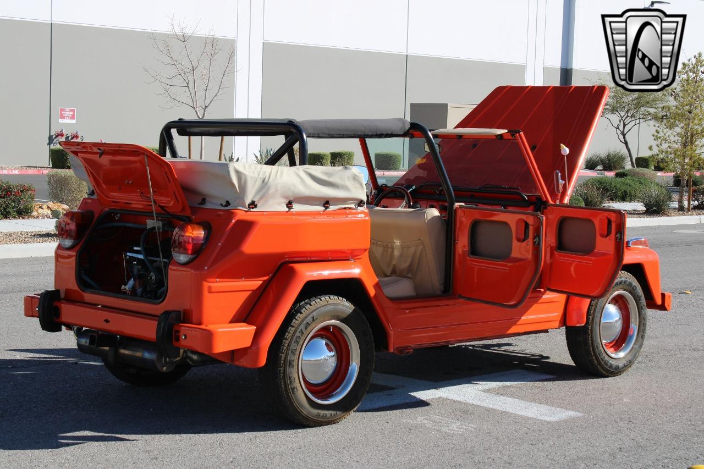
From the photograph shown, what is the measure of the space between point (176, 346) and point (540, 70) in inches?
1630

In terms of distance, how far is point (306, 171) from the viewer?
202 inches

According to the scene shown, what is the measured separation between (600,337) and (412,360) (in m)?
1.44

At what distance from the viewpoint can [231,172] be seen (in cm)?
485

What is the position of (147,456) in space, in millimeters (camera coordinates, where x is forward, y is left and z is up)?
(4707, 1057, -1150)

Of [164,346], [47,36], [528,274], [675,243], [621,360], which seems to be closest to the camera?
[164,346]

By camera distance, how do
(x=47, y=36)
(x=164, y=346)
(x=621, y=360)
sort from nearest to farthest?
(x=164, y=346) < (x=621, y=360) < (x=47, y=36)

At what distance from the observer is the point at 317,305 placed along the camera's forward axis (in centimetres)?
511

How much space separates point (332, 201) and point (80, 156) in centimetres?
153

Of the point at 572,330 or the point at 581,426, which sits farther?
the point at 572,330

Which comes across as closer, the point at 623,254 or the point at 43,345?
the point at 623,254

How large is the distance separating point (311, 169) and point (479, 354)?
2.93 m

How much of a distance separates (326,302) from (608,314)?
255 centimetres

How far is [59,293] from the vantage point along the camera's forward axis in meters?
5.59

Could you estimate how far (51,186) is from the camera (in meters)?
19.4

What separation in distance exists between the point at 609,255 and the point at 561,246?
369 millimetres

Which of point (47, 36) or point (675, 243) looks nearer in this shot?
point (675, 243)

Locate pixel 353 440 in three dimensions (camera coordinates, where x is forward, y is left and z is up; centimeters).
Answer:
(505, -1, -115)

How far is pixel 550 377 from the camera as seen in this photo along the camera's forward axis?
6680 millimetres

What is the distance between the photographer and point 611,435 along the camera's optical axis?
208 inches

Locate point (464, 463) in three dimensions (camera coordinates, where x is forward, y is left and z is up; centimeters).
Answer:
(474, -59, -119)

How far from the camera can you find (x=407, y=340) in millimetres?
5688

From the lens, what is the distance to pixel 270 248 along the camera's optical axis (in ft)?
16.2
